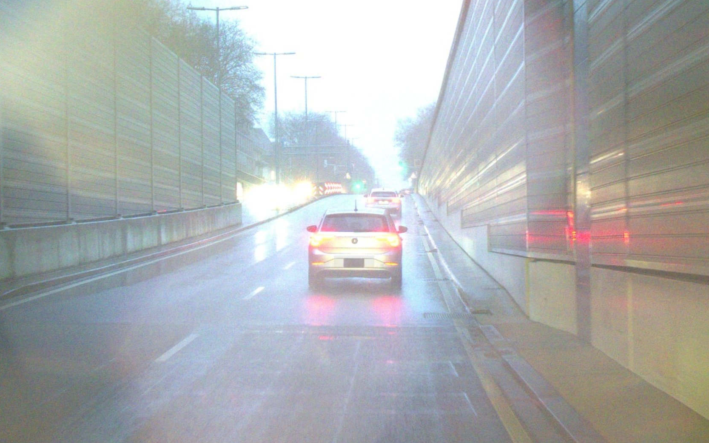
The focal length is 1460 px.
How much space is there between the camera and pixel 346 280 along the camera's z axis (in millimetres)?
25362

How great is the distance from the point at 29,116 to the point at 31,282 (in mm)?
3335

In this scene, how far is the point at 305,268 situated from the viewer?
2522cm

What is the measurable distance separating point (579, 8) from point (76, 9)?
14.9 m

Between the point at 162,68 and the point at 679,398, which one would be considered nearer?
the point at 679,398

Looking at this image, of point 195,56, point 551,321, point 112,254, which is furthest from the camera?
point 195,56

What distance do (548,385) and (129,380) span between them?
3.64m

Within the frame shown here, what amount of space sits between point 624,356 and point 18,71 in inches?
560

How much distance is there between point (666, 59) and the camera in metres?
11.6

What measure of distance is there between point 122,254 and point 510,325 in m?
15.7

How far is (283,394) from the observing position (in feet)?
39.2

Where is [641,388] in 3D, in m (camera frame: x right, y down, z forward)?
(2.38, 1.38, 12.07)

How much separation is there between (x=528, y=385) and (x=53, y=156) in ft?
54.4

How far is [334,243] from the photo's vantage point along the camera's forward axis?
25295 millimetres

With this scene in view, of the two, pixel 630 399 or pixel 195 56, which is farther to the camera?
pixel 195 56

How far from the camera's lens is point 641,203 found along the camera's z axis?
1291cm

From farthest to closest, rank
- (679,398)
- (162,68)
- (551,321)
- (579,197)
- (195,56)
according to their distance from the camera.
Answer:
1. (195,56)
2. (162,68)
3. (551,321)
4. (579,197)
5. (679,398)

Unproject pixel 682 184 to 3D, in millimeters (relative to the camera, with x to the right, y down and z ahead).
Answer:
(2497, -281, 11086)

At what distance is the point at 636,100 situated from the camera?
13.2 metres

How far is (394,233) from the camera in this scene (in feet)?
83.2

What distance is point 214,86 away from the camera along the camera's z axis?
49.7 m

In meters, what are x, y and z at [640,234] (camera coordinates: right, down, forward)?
(2.54, 0.11, 12.94)

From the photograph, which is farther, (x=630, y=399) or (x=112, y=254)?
(x=112, y=254)
